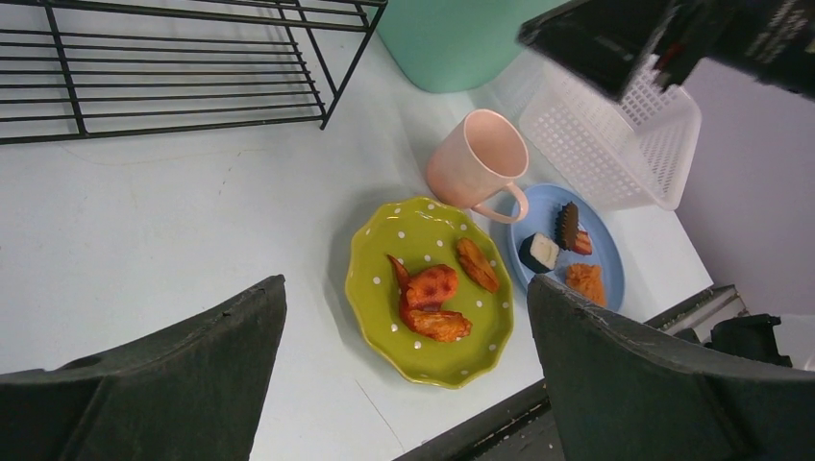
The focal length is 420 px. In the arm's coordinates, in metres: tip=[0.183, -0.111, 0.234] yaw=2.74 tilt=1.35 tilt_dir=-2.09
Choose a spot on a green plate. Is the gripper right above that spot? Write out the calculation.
Green plate: at (414, 230)
Spot straight below the gripper: (277, 367)
Gap right in the picture ~ 0.124 m
Gap up in the picture ~ 0.149 m
Picture right, in the arm's axes = (cos(yaw), sin(yaw)) = (cos(2.74), sin(2.74)) = (-0.920, 0.391)
Picture up, in the arm's axes = (-sin(yaw), cos(yaw)) = (-0.391, -0.920)
Move = gap right * picture right + gap up * picture up = 0.124 * (-0.920, 0.391) + 0.149 * (-0.391, -0.920) = (-0.172, -0.089) m
Goal = tip + move = (0.183, -0.111) + (-0.172, -0.089) = (0.011, -0.200) m
Length of the move = sqrt((-0.172)**2 + (-0.089)**2) = 0.194 m
Lined up (within 0.02 m)? 0.194 >= 0.02, so no
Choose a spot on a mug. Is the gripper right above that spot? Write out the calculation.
Mug: at (459, 175)
Spot straight below the gripper: (277, 367)
Gap right in the picture ~ 0.156 m
Gap up in the picture ~ 0.203 m
Picture right, in the arm's axes = (cos(yaw), sin(yaw)) = (cos(2.74), sin(2.74)) = (-0.920, 0.391)
Picture up, in the arm's axes = (-sin(yaw), cos(yaw)) = (-0.391, -0.920)
Move = gap right * picture right + gap up * picture up = 0.156 * (-0.920, 0.391) + 0.203 * (-0.391, -0.920) = (-0.223, -0.126) m
Goal = tip + move = (0.183, -0.111) + (-0.223, -0.126) = (-0.040, -0.237) m
Length of the move = sqrt((-0.223)**2 + (-0.126)**2) = 0.256 m
Lined up (within 0.02 m)? 0.256 >= 0.02, so no
